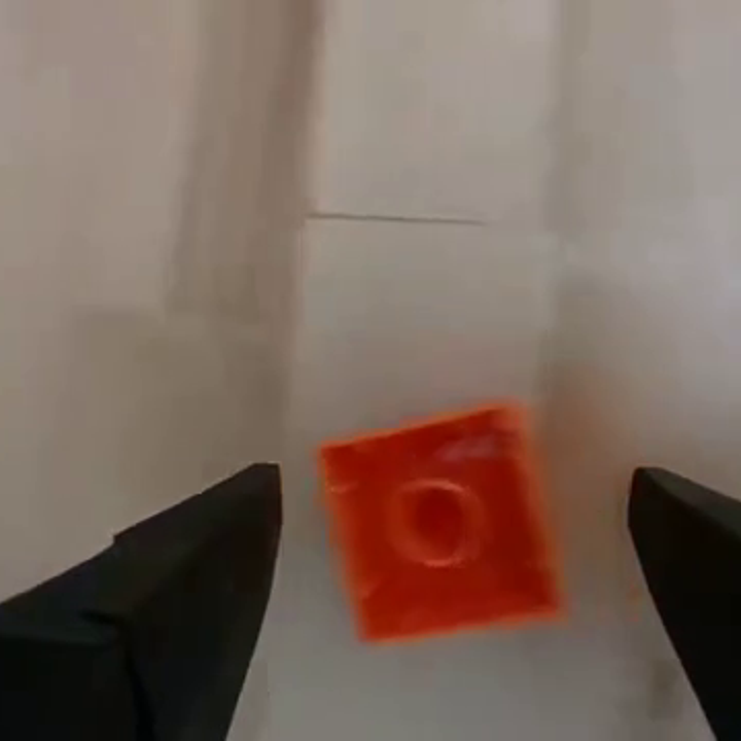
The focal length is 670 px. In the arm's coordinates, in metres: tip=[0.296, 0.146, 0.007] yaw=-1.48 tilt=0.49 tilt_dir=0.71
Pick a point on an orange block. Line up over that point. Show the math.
Orange block: at (435, 521)
Where the gripper would land: (468, 485)
Offset right in the image ≈ -0.003 m
Offset up in the image ≈ -0.005 m
Image right, in the arm's axes = (cos(yaw), sin(yaw)) = (cos(-1.48), sin(-1.48)) = (0.091, -0.996)
Image up, in the arm's axes = (-sin(yaw), cos(yaw)) = (0.996, 0.091)
Move = offset right · image right + offset up · image up = -0.003 · (0.091, -0.996) + (-0.005) · (0.996, 0.091) = (-0.005, 0.003) m
New position = tip + move = (0.296, 0.146) + (-0.005, 0.003) = (0.291, 0.149) m
Distance to move = √((-0.005)² + 0.003²) = 0.006 m
Already lined up (within 0.02 m)? 0.006 < 0.02, so yes
